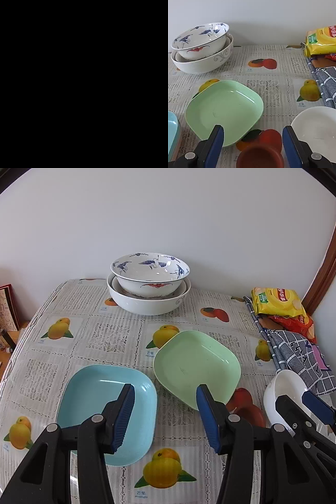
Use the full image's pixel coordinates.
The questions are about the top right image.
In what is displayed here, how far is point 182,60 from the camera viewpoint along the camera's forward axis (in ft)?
1.25

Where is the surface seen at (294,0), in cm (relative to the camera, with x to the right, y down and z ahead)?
(14.3, -28.5, 40.8)

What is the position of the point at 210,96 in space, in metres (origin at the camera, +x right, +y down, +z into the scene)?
(-0.095, 0.027, 0.318)

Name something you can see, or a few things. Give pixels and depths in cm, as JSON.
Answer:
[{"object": "yellow chip bag", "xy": [331, 38], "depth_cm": 35.7}, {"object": "small brown dish", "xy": [261, 164], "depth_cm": 19.9}, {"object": "white plate", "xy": [327, 131], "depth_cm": 22.3}, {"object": "green plate", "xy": [225, 109], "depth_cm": 30.4}]

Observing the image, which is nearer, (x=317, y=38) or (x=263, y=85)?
(x=263, y=85)

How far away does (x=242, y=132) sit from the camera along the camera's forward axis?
0.858ft

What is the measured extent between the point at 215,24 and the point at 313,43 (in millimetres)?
320

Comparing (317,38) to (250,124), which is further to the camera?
(317,38)

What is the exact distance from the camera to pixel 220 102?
0.32 m

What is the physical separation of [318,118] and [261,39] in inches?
14.62

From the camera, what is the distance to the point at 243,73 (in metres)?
0.39

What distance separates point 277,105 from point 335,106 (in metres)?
0.13

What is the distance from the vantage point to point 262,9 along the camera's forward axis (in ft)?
1.43

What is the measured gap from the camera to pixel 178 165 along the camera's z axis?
0.06 metres

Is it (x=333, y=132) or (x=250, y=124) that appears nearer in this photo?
(x=333, y=132)

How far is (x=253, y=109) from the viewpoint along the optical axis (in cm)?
29.8

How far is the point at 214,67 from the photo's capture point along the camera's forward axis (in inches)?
14.66

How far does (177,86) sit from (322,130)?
0.38 meters
